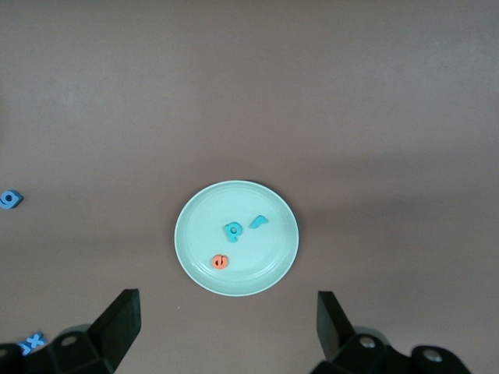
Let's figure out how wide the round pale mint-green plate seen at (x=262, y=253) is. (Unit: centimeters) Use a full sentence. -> The breadth of the round pale mint-green plate seen at (x=262, y=253) is about 19.7 cm.
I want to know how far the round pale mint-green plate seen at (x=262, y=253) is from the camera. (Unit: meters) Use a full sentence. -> The camera sees the round pale mint-green plate seen at (x=262, y=253) at a depth of 0.512 m.
